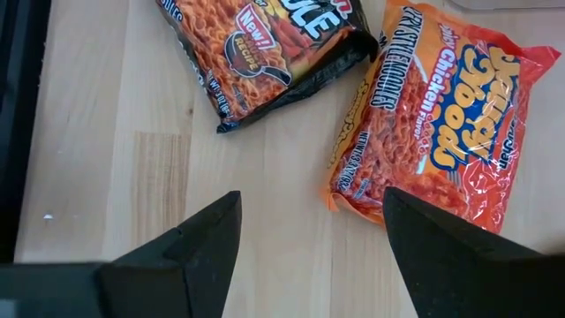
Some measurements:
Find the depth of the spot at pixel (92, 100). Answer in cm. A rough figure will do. 17 centimetres
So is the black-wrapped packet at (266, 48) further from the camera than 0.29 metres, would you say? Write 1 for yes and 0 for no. 0
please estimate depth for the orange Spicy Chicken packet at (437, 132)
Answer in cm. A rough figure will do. 15 centimetres
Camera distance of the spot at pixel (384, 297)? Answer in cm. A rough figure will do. 17 centimetres
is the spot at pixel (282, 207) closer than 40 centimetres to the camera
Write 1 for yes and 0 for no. 1
